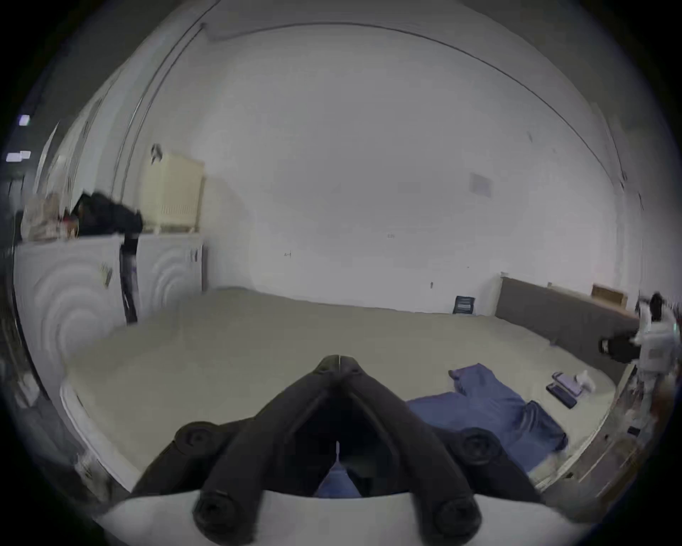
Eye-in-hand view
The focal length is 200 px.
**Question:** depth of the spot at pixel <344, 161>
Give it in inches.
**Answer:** 46.1 inches.

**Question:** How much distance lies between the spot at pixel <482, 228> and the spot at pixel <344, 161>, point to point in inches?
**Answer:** 42.9 inches.

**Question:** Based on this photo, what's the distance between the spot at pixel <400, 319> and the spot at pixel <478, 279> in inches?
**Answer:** 29.3 inches.

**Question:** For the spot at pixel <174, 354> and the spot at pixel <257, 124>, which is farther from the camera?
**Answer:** The spot at pixel <257, 124>.

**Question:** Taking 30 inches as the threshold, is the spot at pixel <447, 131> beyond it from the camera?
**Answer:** Yes.

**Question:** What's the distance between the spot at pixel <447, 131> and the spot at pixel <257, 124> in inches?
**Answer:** 55.2 inches.

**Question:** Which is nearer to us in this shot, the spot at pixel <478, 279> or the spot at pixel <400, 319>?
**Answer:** The spot at pixel <400, 319>.

